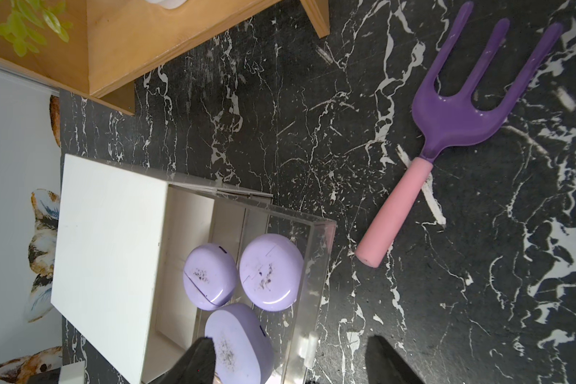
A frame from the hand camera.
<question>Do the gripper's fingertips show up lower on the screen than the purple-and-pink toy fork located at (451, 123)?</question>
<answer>Yes.</answer>
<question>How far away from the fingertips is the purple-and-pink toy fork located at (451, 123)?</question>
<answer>21.4 cm.</answer>
